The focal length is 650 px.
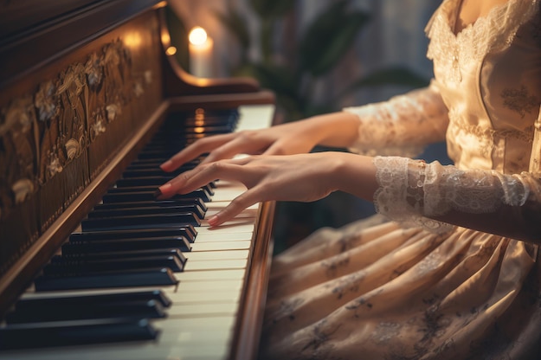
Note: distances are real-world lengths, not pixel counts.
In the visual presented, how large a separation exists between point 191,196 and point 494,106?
0.61 meters

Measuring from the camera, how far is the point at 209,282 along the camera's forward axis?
3.34 ft

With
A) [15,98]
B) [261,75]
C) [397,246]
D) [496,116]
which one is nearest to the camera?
[15,98]

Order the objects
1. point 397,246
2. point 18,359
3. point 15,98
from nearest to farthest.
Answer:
point 18,359 → point 15,98 → point 397,246

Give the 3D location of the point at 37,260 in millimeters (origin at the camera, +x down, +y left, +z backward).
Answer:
(130, 377, -1057)

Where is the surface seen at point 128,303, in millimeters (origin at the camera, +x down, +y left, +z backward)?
(176, 202, -930)

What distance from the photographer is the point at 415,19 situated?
3279 mm

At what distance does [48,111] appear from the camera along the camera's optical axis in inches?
45.0

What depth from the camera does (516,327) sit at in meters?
1.18

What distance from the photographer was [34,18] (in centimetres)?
108

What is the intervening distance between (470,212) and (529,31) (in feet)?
1.13

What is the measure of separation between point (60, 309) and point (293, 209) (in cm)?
218

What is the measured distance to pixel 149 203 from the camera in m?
1.29

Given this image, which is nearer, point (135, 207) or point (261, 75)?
point (135, 207)

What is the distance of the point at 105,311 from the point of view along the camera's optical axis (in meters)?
0.93

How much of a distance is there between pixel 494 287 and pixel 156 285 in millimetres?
646

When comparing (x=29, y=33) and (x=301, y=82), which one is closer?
(x=29, y=33)

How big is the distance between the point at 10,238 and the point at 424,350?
74cm

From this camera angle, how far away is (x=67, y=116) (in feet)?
4.07

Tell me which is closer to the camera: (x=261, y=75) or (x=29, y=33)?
(x=29, y=33)

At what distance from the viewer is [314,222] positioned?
123 inches

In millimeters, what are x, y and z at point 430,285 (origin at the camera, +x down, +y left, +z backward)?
(211, -321, -1312)

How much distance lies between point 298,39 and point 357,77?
1.24 feet
